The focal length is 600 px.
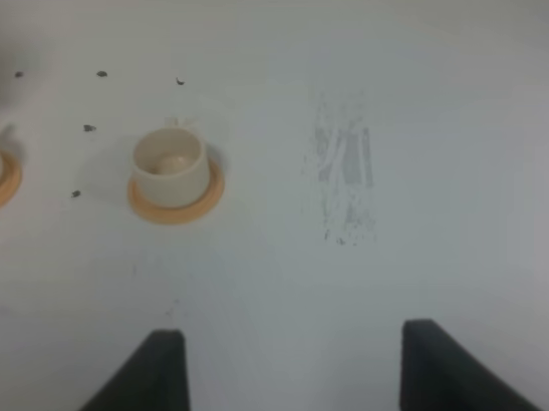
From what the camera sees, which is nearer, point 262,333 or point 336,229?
point 262,333

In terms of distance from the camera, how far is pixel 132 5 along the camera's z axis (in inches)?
25.11

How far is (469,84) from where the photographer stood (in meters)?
0.556

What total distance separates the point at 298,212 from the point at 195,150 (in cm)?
9.0

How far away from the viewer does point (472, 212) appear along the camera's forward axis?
0.457 metres

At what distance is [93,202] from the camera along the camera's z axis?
0.462m

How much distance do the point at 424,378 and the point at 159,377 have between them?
44mm

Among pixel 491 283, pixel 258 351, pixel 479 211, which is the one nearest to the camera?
pixel 258 351

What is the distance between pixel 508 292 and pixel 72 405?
28.7cm

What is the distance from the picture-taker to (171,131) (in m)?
0.439

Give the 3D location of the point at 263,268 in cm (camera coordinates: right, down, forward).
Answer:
(-0.8, 4.4, 42.3)

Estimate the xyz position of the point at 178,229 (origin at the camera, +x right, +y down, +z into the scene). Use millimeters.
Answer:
(-71, 17, 446)

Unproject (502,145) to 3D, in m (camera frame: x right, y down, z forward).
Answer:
(0.187, -0.049, 0.504)

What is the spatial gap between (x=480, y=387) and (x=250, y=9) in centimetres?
59.4

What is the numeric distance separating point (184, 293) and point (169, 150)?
0.362 ft

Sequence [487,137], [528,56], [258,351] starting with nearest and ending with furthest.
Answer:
1. [258,351]
2. [487,137]
3. [528,56]

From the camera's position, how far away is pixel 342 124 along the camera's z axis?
521 millimetres

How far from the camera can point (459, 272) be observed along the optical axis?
421mm

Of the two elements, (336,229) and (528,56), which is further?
(528,56)

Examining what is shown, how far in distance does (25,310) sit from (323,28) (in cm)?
39.1

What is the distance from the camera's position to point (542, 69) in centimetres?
57.1

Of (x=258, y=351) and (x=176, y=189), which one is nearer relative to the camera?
(x=258, y=351)

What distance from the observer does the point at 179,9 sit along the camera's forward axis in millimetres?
634
